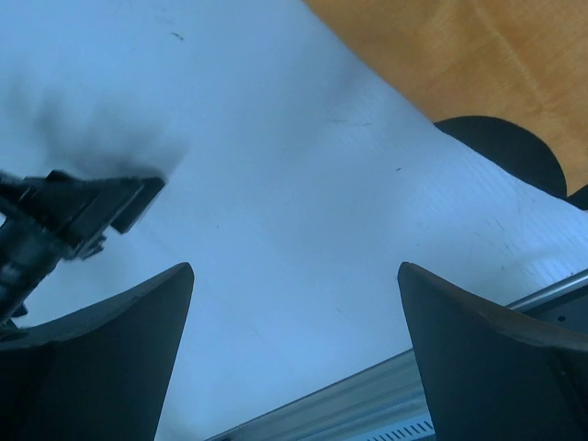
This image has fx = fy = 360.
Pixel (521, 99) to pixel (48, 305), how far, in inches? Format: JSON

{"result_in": 27.5}

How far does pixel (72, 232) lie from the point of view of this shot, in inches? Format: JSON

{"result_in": 11.9}

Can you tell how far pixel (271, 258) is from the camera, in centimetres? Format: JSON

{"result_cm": 41.6}

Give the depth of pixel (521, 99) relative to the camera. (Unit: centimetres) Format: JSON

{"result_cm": 24.5}

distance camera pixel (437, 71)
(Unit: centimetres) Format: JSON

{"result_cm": 25.9}

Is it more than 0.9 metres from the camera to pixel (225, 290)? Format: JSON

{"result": false}

